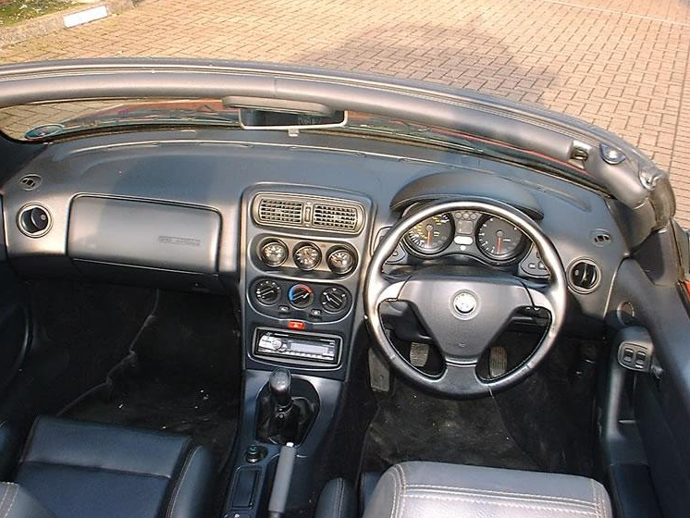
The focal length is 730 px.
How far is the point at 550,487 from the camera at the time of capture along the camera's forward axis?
150 centimetres

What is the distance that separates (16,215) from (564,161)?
2.15 meters

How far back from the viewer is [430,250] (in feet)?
8.92

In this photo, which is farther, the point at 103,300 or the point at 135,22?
the point at 135,22

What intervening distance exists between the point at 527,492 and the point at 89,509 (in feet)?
4.85

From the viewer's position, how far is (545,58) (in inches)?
353

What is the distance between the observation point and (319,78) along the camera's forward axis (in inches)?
83.4

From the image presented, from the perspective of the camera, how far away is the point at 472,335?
262 cm

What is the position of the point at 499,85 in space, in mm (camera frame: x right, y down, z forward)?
(1662, -1861, 7842)

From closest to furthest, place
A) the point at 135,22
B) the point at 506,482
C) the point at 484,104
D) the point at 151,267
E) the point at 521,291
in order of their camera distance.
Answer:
the point at 506,482 → the point at 484,104 → the point at 521,291 → the point at 151,267 → the point at 135,22

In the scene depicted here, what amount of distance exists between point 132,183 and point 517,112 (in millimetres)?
1613

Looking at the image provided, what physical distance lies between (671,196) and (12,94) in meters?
1.89

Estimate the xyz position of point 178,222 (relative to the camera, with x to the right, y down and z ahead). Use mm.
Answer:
(-668, -147, 2944)

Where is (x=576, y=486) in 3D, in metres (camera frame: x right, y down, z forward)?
(0.47, 0.46, 1.50)

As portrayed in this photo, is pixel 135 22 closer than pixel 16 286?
No

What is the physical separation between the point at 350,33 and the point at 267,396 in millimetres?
7168

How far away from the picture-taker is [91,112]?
308cm

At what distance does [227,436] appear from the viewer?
334 cm

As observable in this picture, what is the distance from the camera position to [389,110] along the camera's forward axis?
2046 millimetres

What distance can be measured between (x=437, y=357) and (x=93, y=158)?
1.71m

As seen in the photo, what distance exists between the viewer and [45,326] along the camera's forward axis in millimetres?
3317

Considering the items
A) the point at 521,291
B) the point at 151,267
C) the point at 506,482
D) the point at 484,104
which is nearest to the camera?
the point at 506,482

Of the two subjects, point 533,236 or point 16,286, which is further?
point 16,286
